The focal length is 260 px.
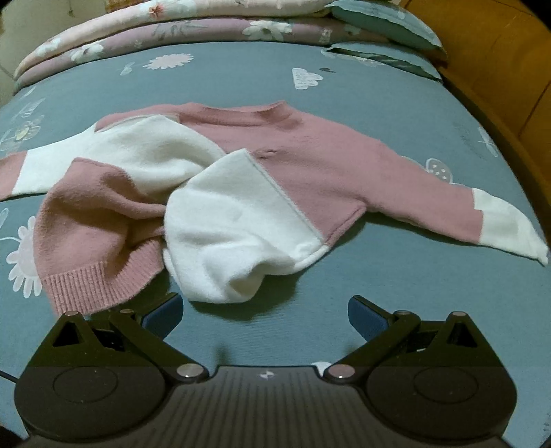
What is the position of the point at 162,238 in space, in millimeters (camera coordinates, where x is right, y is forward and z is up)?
(-101, 233, -1)

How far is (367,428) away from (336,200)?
0.768ft

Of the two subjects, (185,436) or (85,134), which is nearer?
(185,436)

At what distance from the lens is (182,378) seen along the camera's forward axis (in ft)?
0.178

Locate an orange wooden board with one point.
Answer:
(499, 51)

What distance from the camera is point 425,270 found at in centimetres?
24.9

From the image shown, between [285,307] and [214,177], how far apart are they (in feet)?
0.456

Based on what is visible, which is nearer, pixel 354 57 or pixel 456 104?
pixel 456 104

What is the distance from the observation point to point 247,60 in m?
0.556

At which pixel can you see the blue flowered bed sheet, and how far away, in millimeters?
[395, 303], 228 millimeters

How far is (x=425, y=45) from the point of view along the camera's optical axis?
586 mm

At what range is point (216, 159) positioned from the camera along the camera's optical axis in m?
0.245

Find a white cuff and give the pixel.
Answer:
[509, 231]

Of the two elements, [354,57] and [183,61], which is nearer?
[183,61]

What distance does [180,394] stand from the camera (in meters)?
0.047

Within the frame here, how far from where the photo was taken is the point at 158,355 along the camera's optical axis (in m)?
0.063

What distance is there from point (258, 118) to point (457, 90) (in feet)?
2.427

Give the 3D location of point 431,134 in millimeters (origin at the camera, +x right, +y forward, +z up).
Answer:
(332, 416, 209)

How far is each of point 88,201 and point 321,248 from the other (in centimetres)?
22.0

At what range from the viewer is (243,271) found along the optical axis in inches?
7.01
